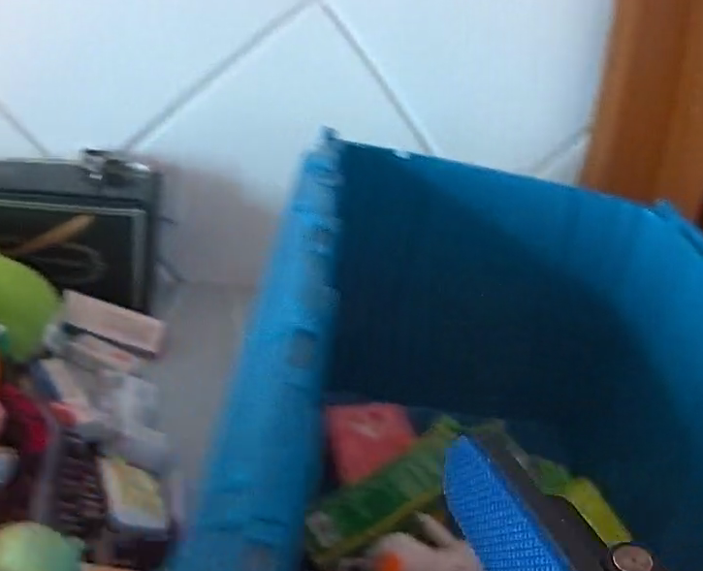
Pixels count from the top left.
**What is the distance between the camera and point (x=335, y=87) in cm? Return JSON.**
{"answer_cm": 77.9}

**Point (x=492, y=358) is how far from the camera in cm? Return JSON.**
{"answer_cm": 68.3}

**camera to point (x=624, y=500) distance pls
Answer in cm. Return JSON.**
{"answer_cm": 52.9}

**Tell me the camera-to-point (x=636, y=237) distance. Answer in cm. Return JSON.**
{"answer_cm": 62.3}

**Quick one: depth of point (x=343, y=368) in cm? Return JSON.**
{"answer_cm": 68.7}

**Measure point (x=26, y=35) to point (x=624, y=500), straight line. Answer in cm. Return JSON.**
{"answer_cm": 88.2}

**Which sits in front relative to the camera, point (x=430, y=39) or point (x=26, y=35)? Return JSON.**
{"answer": "point (x=26, y=35)"}

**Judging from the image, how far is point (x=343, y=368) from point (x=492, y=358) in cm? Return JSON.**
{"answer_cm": 17.4}

